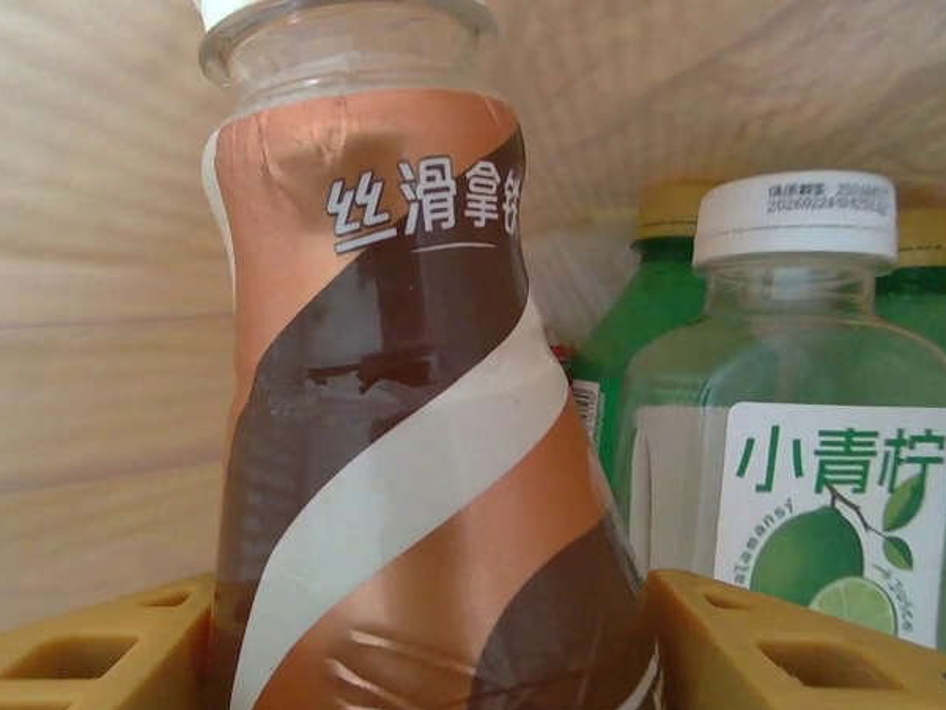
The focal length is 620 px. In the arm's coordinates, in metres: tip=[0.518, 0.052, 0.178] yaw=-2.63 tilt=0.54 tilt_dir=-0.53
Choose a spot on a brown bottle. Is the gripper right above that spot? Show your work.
Brown bottle: at (400, 443)
Spot straight below the gripper: (447, 597)
Error right in the picture ≈ 0.004 m
Error up in the picture ≈ 0.028 m
Picture right, in the arm's axes = (cos(yaw), sin(yaw)) = (cos(-2.63), sin(-2.63)) = (-0.872, -0.490)
Picture up, in the arm's axes = (-sin(yaw), cos(yaw)) = (0.490, -0.872)
Move = error right · picture right + error up · picture up = 0.004 · (-0.872, -0.490) + 0.028 · (0.490, -0.872) = (0.010, -0.026) m
Target = tip + move = (0.518, 0.052) + (0.010, -0.026) = (0.528, 0.026) m
Distance to move = √(0.010² + (-0.026)²) = 0.028 m
Lined up (within 0.02 m)? 0.028 ≥ 0.02, so no
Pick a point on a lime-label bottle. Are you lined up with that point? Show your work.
Lime-label bottle: at (794, 443)
Spot straight below the gripper: (447, 597)
Error right in the picture ≈ 0.057 m
Error up in the picture ≈ 0.020 m
Picture right, in the arm's axes = (cos(yaw), sin(yaw)) = (cos(-2.63), sin(-2.63)) = (-0.872, -0.490)
Picture up, in the arm's axes = (-sin(yaw), cos(yaw)) = (0.490, -0.872)
Move = error right · picture right + error up · picture up = 0.057 · (-0.872, -0.490) + 0.020 · (0.490, -0.872) = (-0.040, -0.045) m
Target = tip + move = (0.518, 0.052) + (-0.040, -0.045) = (0.478, 0.007) m
Distance to move = √((-0.040)² + (-0.045)²) = 0.060 m
Lined up (within 0.02 m)? 0.060 ≥ 0.02, so no
